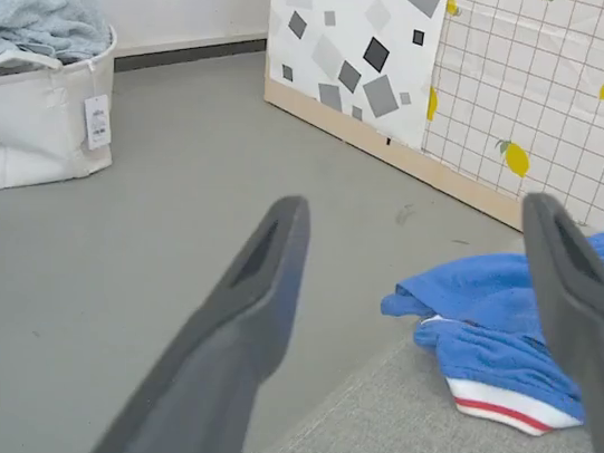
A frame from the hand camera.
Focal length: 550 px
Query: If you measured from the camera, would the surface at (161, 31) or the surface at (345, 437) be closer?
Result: That's the surface at (345, 437).
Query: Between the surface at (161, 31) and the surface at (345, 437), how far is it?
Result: approx 1.64 metres
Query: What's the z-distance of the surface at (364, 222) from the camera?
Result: 1.12 metres from the camera.
